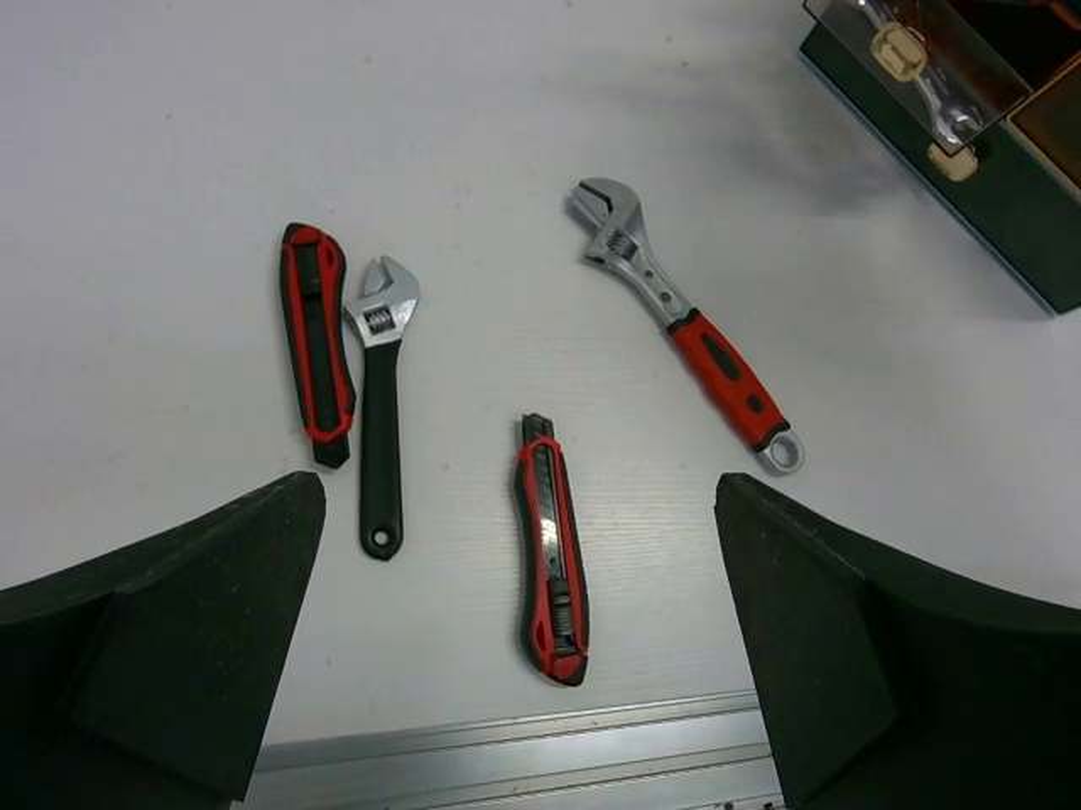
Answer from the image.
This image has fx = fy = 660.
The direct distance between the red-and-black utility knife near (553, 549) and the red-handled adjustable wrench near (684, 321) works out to 18.2 centimeters.
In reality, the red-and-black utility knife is 3.3 centimeters wide.
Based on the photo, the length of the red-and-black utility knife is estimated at 15.4 centimeters.
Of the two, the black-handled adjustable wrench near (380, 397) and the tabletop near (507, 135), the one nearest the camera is the black-handled adjustable wrench.
